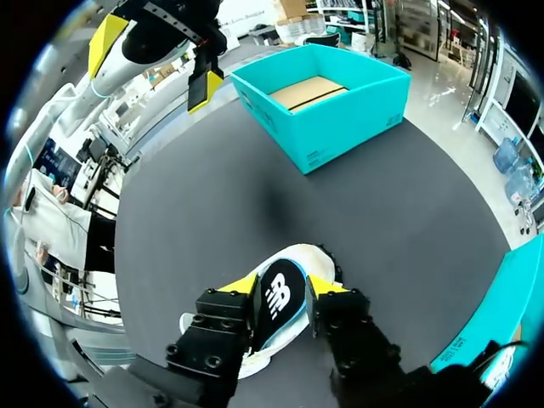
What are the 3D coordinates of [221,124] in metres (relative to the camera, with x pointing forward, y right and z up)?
(0.499, -0.199, 0.270)

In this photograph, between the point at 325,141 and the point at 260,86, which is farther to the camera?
the point at 260,86

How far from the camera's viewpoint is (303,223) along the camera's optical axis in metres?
0.294

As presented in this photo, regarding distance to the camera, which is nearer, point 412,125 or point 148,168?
point 412,125

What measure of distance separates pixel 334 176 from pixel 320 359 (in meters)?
0.315

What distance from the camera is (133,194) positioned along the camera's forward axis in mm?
499

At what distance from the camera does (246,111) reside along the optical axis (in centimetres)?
49.6

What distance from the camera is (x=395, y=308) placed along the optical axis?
0.198 meters

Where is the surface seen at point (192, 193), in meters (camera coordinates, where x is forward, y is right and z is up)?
(0.394, -0.223, 0.039)

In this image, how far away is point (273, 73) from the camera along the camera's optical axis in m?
0.443

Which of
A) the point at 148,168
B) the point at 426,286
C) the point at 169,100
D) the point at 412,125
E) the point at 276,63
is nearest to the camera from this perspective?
the point at 426,286

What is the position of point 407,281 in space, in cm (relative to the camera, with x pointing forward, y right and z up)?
(21.0, 19.0, -11.1)

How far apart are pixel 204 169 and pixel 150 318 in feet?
1.331

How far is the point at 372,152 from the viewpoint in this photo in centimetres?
32.0

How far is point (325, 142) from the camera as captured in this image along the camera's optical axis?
0.929ft

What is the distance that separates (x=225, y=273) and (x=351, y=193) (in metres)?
0.261

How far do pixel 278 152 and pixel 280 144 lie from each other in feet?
0.060

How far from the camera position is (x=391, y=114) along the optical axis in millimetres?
295

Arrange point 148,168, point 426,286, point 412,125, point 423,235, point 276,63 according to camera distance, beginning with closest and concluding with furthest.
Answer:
point 426,286
point 423,235
point 412,125
point 276,63
point 148,168

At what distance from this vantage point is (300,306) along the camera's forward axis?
0.145m

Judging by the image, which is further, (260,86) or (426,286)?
(260,86)

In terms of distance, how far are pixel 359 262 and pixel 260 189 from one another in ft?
0.727

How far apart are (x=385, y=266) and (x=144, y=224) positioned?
58.7 cm
